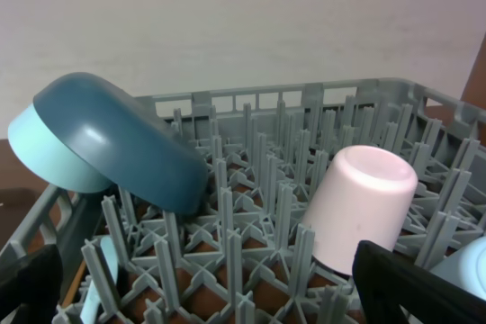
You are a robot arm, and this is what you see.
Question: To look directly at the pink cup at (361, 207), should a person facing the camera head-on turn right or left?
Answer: left

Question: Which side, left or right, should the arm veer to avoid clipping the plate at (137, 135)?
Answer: right

